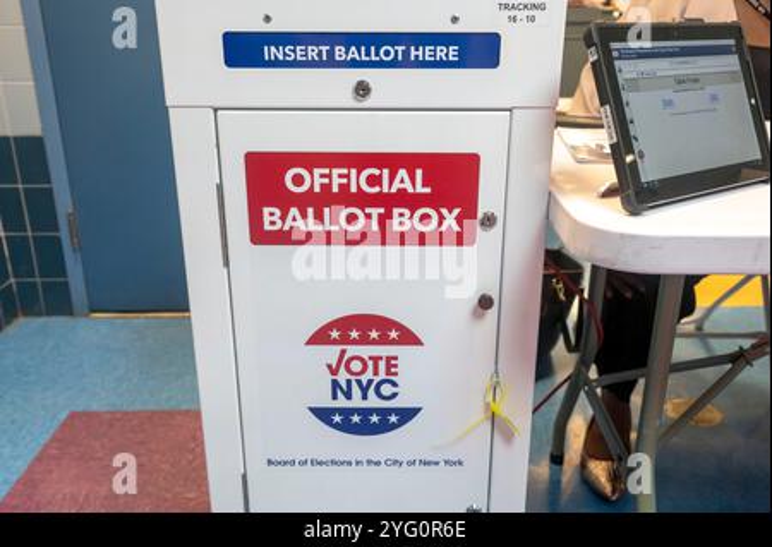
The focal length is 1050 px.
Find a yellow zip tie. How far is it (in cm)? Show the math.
Location: (493, 408)
Endpoints: (455, 443), (503, 384)
Apparent size = √((503 − 455)² + (443 − 384)²) = 76 px
True size ≈ 13.7 cm
Distance from the camera = focal length × true size ÷ apparent size = 1050 × 13.7 ÷ 76 = 189.3 cm
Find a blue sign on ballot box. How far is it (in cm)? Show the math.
Location: (361, 50)
Endpoints: (223, 47), (498, 50)
Apparent size = √((498 − 223)² + (50 − 47)²) = 275 px
True size ≈ 44.0 cm
Distance from the camera = focal length × true size ÷ apparent size = 1050 × 44.0 ÷ 275 = 168.0 cm
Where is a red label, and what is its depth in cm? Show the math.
Location: (362, 199)
Endpoints: (247, 198), (477, 201)
Apparent size = √((477 − 247)² + (201 − 198)²) = 230 px
True size ≈ 38.6 cm
Distance from the camera = focal length × true size ÷ apparent size = 1050 × 38.6 ÷ 230 = 176.2 cm
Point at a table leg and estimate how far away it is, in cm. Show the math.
Location: (657, 379)
Endpoints: (642, 511), (671, 276)
Apparent size = √((671 − 642)² + (511 − 276)²) = 237 px
True size ≈ 43.4 cm
Distance from the camera = focal length × true size ÷ apparent size = 1050 × 43.4 ÷ 237 = 192.3 cm
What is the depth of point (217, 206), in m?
1.783
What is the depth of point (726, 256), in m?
1.559
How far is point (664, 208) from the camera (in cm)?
164.3
